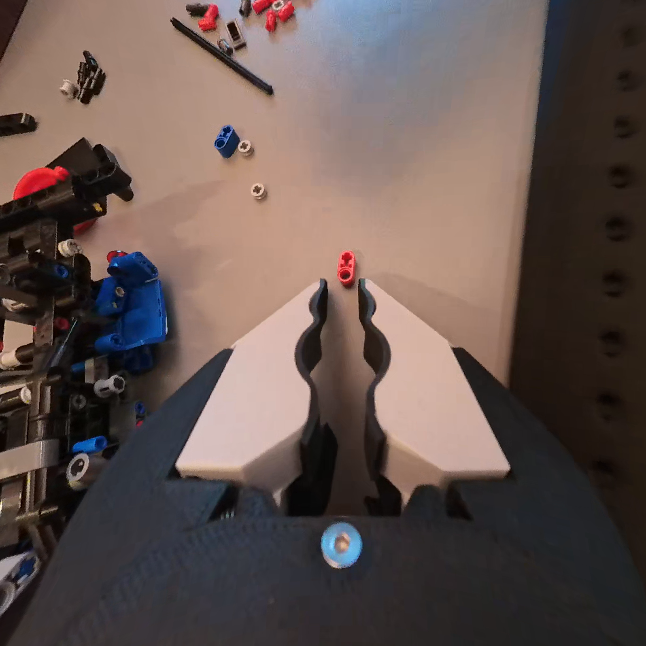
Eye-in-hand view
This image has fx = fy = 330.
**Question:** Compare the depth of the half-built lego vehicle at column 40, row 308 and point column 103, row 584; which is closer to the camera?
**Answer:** point column 103, row 584

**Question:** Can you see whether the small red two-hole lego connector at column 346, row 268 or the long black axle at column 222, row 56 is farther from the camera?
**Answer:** long black axle

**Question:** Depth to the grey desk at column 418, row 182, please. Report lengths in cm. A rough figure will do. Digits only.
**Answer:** 16

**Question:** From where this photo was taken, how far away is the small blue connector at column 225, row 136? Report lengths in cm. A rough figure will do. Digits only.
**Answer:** 18

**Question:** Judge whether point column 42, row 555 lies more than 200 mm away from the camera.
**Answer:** No.

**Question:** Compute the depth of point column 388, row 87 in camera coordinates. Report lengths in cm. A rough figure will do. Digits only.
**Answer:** 17

